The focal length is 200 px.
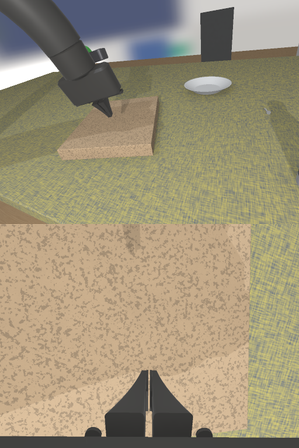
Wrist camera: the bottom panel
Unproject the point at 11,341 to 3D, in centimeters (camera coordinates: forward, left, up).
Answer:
(13.9, 9.7, -0.4)

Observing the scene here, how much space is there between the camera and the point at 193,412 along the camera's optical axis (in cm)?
16.8

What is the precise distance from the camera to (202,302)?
162 millimetres

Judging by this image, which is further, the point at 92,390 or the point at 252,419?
the point at 252,419

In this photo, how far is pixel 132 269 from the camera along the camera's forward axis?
0.492 feet

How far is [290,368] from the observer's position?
0.716ft

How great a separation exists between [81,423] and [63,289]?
10.2cm

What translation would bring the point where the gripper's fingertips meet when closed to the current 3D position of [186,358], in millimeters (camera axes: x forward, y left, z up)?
(45, -31, 6)

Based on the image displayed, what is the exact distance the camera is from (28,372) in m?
0.14

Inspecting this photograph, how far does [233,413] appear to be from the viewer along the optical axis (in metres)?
0.18

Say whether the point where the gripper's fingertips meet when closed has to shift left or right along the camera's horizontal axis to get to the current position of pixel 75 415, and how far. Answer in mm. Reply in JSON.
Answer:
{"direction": "left", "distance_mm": 57}

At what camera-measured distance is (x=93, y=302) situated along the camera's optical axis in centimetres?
14.7

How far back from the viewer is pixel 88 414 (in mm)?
153

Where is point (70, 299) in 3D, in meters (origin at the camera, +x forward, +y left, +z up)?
(0.144, 0.057, 0.026)

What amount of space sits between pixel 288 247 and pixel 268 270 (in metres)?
0.03

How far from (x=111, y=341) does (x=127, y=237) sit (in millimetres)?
79

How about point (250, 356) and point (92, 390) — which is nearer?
point (92, 390)

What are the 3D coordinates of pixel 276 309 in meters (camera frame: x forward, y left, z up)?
(0.209, -0.134, 0.028)

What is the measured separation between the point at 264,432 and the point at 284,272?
17.5 centimetres

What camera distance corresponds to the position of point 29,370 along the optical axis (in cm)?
14.3

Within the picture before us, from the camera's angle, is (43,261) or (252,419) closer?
(43,261)

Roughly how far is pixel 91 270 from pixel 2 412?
12.0cm

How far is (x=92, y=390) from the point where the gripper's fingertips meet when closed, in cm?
5.7

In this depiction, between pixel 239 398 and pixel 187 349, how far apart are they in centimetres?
6.6

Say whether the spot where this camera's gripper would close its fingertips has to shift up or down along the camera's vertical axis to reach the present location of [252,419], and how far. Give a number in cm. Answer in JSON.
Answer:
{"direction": "down", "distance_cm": 6.5}
